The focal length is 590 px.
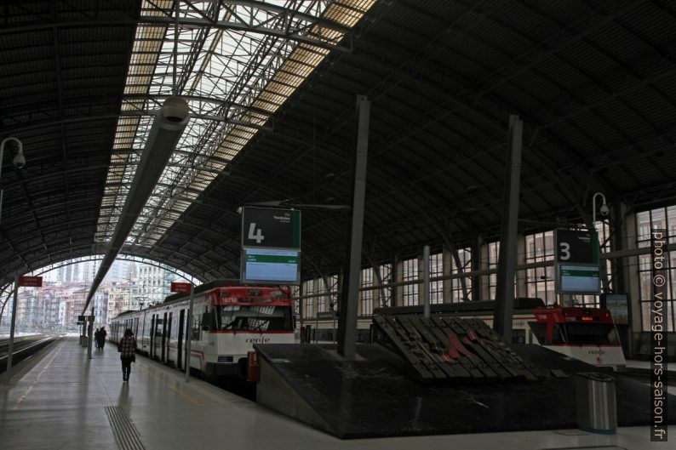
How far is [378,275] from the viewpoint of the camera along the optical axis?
55.3 meters

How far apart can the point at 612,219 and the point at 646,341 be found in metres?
7.23

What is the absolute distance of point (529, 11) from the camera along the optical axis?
2367 centimetres

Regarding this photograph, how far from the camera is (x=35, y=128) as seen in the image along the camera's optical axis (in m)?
32.8

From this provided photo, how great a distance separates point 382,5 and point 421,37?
2.76m

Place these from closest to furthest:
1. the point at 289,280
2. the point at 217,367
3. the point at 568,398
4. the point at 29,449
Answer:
the point at 29,449 < the point at 568,398 < the point at 289,280 < the point at 217,367

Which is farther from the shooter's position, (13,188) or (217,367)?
(13,188)

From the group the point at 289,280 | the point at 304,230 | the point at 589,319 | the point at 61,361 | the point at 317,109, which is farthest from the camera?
the point at 304,230

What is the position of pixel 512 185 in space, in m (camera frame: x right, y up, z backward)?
(4.75, 1.07, -16.16)

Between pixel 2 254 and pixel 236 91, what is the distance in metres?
49.0

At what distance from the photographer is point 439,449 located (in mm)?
8031

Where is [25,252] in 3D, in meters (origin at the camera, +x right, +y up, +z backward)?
(-39.35, -3.44, -74.75)

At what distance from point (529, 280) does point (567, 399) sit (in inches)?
1283

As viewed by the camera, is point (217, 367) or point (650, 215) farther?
point (650, 215)

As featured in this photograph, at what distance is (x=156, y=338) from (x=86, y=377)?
38.1 feet

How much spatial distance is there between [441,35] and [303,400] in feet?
66.5

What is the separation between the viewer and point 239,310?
1981cm

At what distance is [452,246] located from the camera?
1752 inches

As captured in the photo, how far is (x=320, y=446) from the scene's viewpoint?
8.13m

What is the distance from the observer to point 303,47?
2923 centimetres

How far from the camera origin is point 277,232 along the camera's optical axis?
601 inches

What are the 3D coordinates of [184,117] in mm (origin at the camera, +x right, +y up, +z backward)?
(-3301, 2304, -12734)

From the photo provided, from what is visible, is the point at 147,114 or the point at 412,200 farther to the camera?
the point at 412,200
